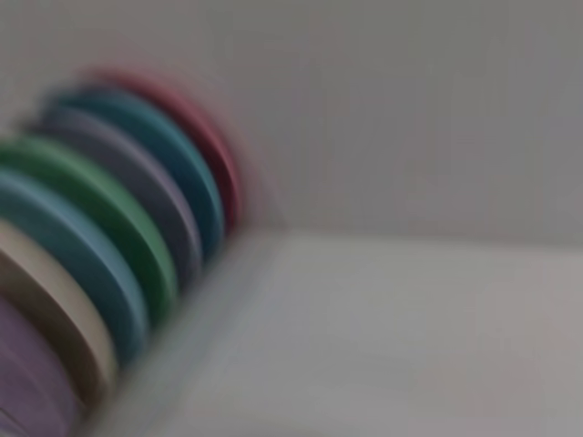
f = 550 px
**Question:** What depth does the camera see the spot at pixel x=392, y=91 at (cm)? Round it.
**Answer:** 39 centimetres

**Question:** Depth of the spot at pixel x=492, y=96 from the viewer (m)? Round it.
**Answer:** 0.36 metres

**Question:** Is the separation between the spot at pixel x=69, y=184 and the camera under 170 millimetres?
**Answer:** no

